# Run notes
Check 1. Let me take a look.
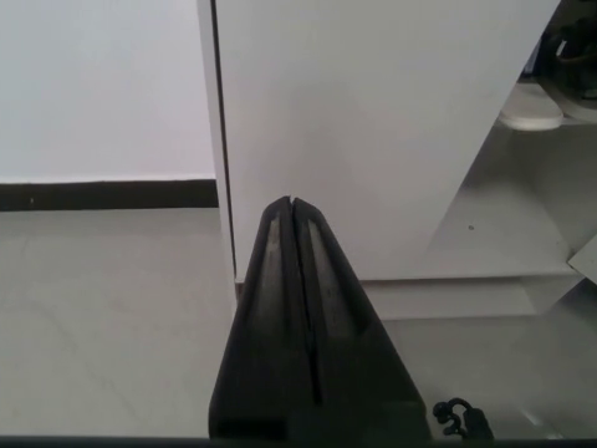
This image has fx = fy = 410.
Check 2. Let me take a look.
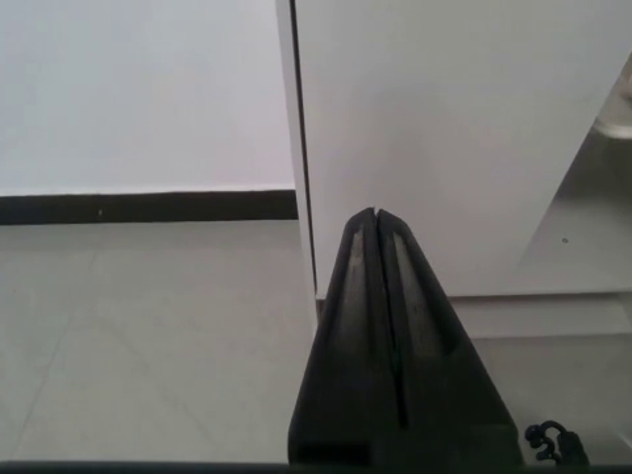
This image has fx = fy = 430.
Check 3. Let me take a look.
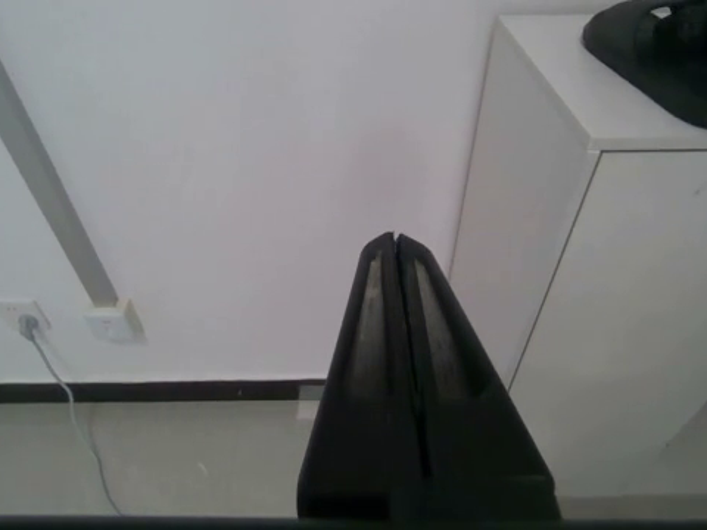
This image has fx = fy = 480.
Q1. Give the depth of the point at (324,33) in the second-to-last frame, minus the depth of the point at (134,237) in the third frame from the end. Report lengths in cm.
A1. -47.0 centimeters

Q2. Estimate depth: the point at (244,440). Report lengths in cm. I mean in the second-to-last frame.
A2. 63.1 centimeters

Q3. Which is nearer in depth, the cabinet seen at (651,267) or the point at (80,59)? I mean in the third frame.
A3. The cabinet seen at (651,267)

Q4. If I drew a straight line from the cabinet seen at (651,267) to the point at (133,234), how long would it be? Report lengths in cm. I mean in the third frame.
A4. 71.1 centimeters

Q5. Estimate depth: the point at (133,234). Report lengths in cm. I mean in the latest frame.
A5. 76.6 centimeters

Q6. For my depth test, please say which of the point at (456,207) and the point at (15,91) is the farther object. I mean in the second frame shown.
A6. The point at (15,91)

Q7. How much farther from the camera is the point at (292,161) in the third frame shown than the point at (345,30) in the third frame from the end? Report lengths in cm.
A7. 36.1 centimeters

